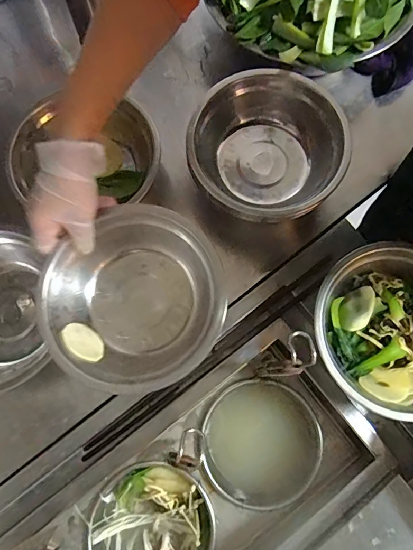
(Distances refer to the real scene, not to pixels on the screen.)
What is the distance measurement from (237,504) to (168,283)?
29.4 cm

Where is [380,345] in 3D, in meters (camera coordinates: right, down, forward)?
(0.205, 0.083, 0.466)

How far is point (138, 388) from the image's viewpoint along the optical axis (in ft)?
1.305

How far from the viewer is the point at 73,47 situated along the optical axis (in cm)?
59.9

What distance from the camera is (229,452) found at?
530 mm

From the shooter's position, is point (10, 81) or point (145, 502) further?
point (10, 81)

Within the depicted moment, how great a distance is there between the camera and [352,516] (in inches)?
17.85

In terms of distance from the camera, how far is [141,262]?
0.474 metres

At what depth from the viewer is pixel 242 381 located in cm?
53.4

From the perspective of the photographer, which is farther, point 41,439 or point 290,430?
point 290,430

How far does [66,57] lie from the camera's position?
0.601m

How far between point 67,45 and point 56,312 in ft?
1.418

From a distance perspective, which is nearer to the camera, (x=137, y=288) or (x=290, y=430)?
(x=137, y=288)

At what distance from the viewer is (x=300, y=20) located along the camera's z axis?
0.486 m

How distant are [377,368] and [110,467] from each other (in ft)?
1.100

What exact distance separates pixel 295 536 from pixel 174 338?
0.267 m

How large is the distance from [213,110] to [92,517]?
534 mm

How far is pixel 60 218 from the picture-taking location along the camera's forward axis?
15.09 inches

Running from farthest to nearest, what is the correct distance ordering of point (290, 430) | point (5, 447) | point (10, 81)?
point (10, 81) > point (290, 430) > point (5, 447)

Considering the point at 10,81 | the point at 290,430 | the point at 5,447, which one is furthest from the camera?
the point at 10,81

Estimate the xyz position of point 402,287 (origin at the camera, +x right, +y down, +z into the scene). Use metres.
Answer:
(0.237, 0.015, 0.478)

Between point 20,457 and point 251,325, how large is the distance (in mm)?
316

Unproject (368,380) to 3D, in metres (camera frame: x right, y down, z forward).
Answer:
(0.189, 0.123, 0.462)
